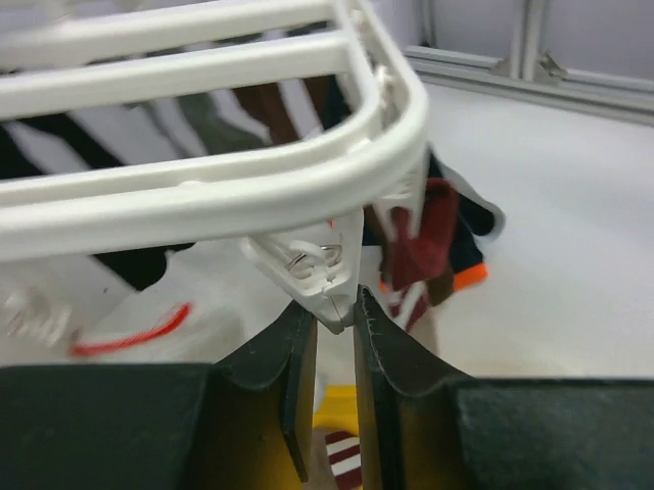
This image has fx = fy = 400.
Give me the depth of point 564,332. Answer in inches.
Roughly 17.3 inches.
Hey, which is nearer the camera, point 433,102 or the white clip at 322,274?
The white clip at 322,274 is nearer the lens.
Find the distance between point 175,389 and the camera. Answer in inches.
Approximately 1.3 inches.
